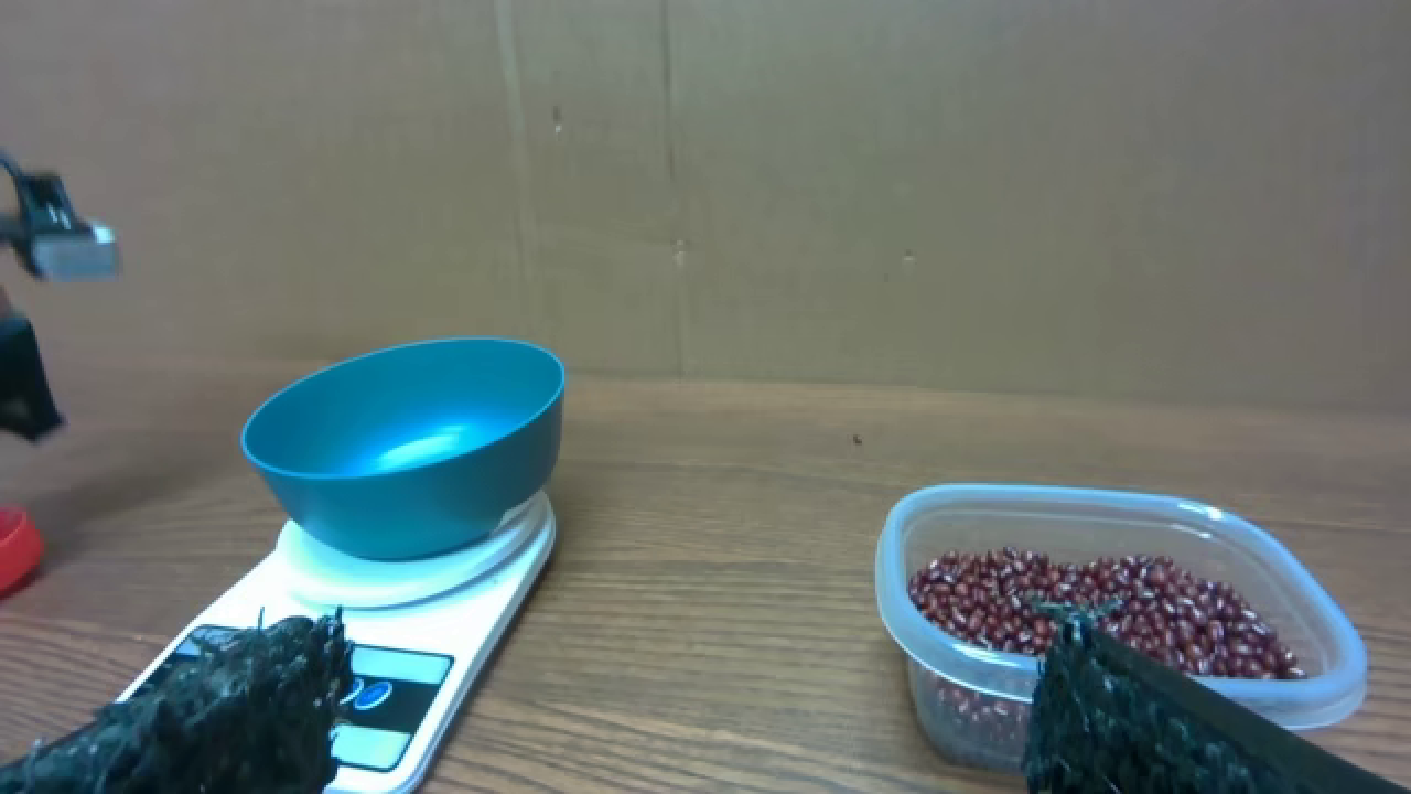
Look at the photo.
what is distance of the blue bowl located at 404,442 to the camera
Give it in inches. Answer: 17.8
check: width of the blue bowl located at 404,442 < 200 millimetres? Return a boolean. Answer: True
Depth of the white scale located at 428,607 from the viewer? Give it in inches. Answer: 13.8
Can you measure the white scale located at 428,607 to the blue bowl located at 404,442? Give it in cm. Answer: 13.7
